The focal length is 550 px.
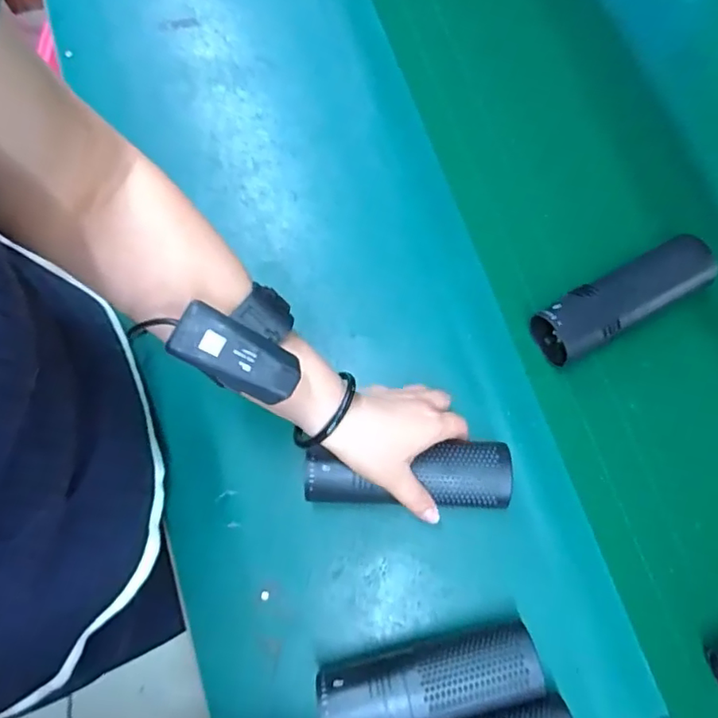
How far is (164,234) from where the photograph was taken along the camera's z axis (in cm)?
32.1

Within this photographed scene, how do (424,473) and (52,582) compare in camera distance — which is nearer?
(52,582)

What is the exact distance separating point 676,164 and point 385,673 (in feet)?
1.822

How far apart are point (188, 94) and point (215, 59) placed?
0.051 metres

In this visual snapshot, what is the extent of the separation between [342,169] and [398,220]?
0.080 m

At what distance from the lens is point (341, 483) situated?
0.433 meters

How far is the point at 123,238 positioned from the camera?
12.11 inches

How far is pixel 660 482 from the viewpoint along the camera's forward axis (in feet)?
1.607

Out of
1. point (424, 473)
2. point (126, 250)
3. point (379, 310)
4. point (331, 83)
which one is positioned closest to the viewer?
point (126, 250)

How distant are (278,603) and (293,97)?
0.505 m

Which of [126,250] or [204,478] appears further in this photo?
[204,478]

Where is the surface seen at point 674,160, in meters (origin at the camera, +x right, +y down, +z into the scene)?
(0.327, -0.206, 0.561)

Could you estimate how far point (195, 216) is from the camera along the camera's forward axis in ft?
1.093

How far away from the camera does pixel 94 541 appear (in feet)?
1.155

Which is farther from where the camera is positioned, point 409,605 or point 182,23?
point 182,23

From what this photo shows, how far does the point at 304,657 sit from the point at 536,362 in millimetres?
328

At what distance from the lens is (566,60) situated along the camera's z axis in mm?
612

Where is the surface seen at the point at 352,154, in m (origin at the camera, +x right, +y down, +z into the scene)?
(-0.006, -0.212, 0.572)

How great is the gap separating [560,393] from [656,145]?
0.969 feet

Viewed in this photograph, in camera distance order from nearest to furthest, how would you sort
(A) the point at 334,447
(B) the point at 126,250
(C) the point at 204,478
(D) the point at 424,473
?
(B) the point at 126,250 → (A) the point at 334,447 → (D) the point at 424,473 → (C) the point at 204,478

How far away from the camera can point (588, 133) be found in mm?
601

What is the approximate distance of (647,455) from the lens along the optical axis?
0.494 meters

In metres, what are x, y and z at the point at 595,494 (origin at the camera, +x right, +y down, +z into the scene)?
(0.217, 0.124, 0.495)
